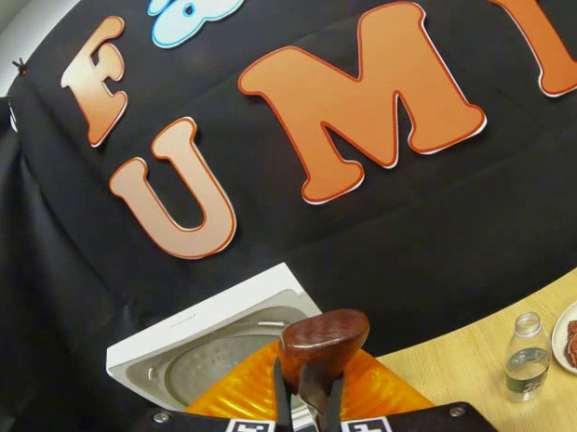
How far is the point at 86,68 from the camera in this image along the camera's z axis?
53.6cm

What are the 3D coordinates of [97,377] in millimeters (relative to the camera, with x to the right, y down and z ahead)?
(-506, 484, 544)

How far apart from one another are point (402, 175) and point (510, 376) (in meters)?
0.40

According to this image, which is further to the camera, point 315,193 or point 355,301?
point 355,301

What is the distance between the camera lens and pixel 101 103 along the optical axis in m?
0.56

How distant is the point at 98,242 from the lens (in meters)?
0.71

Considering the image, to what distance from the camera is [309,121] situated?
0.48 metres

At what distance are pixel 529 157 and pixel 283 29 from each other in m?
0.53

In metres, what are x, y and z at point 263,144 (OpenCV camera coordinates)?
(-0.045, -0.144, 0.511)

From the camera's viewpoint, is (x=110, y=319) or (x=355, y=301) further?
(x=110, y=319)

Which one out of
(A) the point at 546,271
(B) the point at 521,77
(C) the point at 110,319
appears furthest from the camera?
(C) the point at 110,319

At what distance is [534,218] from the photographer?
446mm

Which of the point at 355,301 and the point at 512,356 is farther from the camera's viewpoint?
the point at 355,301

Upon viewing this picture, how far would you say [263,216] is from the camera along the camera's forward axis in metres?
0.56

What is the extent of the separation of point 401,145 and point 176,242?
1.728 ft

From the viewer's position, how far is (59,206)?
67.7 centimetres

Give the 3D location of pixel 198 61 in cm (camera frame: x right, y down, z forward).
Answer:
(-17.7, -33.4, 48.1)

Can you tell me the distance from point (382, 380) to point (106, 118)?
739mm

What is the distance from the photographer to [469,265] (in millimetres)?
509

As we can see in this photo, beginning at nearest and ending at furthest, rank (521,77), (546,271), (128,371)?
(128,371) → (521,77) → (546,271)

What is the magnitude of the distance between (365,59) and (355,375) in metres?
0.50

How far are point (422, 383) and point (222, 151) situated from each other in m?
0.62

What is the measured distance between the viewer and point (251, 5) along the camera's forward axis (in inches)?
16.65
